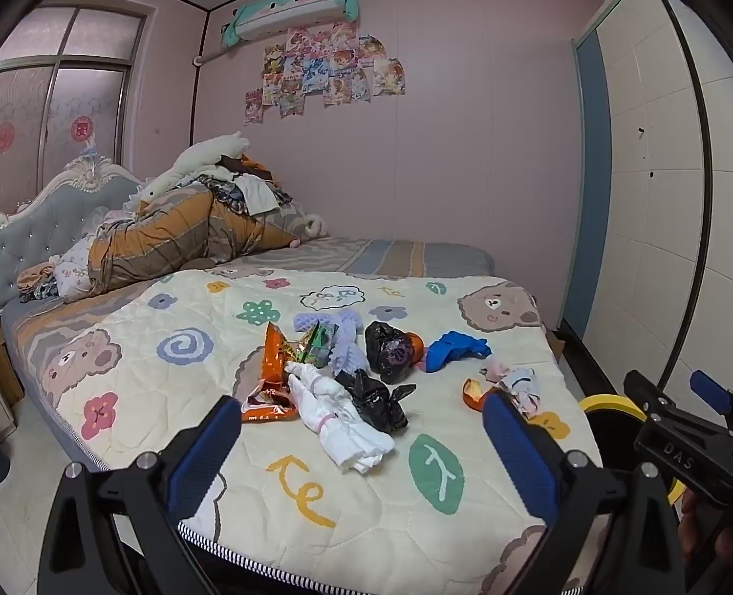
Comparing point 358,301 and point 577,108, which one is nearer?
point 358,301

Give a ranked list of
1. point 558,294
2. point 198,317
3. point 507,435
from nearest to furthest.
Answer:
point 507,435
point 198,317
point 558,294

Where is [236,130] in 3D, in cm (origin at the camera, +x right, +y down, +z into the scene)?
(-101.3, -133.0, 194.4)

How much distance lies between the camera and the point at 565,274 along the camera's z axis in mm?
1660

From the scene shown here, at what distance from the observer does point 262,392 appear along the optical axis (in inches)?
12.66

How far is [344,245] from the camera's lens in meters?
1.716

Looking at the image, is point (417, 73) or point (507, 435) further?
point (417, 73)

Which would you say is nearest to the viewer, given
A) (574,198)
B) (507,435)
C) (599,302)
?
(507,435)

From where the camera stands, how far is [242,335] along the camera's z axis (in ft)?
1.753

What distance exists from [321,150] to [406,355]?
183.5 centimetres

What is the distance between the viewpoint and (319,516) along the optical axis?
0.652 feet

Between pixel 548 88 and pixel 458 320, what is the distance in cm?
182.2

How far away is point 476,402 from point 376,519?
202 millimetres

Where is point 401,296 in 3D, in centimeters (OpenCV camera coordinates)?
(8.8, -0.2, 75.8)

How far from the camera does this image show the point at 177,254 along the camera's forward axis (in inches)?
44.21

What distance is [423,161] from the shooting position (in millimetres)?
1708

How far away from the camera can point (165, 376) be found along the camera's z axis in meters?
0.362

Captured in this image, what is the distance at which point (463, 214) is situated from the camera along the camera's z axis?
5.733 ft

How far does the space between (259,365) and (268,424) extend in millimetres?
152

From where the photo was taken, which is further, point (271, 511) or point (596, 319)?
point (596, 319)

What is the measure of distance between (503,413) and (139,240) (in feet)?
4.498

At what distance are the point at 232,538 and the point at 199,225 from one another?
1.315m

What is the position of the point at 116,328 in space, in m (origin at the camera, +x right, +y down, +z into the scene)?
(-0.513, 0.055, 0.457)
